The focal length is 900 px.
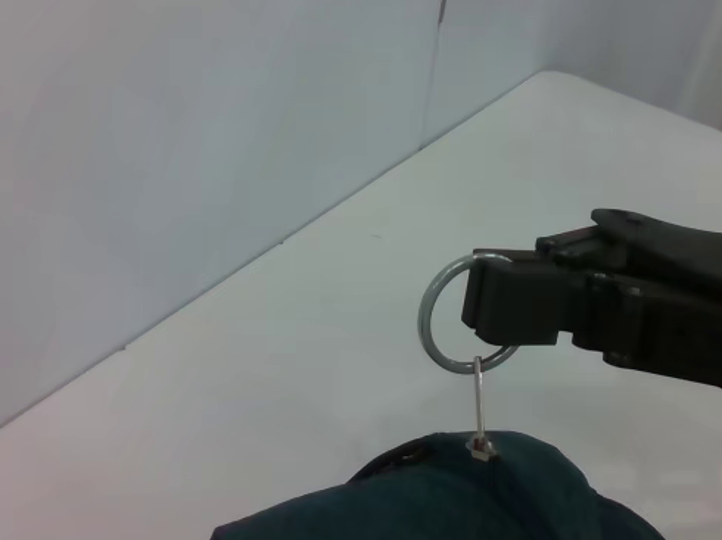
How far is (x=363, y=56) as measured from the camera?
555 mm

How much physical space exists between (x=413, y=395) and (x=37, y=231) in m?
0.213

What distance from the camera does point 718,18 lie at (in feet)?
3.953

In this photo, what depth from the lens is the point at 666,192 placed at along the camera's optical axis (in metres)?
0.681

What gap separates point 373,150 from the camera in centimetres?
62.4

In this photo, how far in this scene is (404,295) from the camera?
1.832 feet

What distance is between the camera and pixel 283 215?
57.0 centimetres

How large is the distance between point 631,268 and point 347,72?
276 mm

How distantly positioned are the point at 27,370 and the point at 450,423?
0.217 metres

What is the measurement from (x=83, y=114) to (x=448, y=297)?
257 millimetres

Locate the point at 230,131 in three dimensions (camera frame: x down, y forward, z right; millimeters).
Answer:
(-75, 484, -70)

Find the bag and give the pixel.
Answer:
(419, 531)

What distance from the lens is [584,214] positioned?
0.645m

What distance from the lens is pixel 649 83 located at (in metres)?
1.096

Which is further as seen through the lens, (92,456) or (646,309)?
(92,456)

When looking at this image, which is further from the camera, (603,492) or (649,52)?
(649,52)

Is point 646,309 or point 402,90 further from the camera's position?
point 402,90

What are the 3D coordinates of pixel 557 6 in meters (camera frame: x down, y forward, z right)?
(-0.226, 0.765, 0.168)
